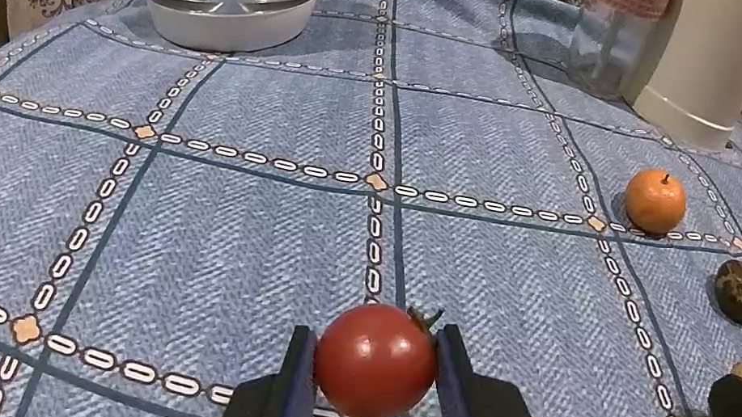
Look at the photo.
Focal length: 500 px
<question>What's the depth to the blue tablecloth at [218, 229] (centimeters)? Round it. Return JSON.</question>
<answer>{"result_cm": 21}</answer>
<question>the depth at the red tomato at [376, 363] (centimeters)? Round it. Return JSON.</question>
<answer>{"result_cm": 11}</answer>
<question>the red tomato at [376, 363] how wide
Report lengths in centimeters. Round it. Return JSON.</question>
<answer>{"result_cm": 3}</answer>
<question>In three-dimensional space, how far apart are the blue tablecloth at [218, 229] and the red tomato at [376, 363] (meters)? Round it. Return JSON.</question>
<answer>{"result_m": 0.12}</answer>
